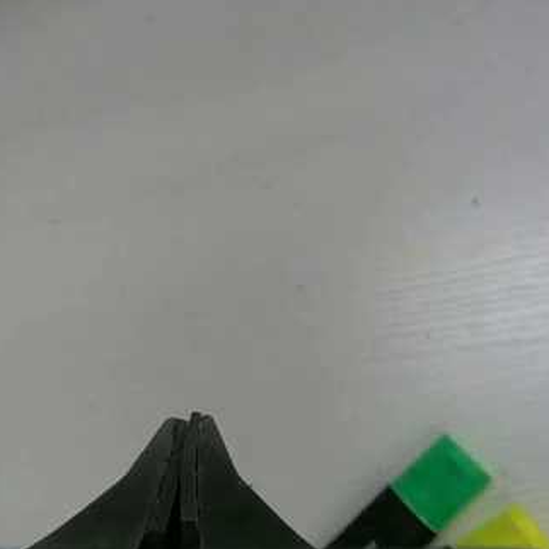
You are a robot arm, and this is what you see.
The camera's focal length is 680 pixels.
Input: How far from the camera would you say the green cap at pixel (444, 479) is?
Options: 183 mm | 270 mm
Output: 270 mm
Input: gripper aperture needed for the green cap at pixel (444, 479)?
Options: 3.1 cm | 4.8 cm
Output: 3.1 cm
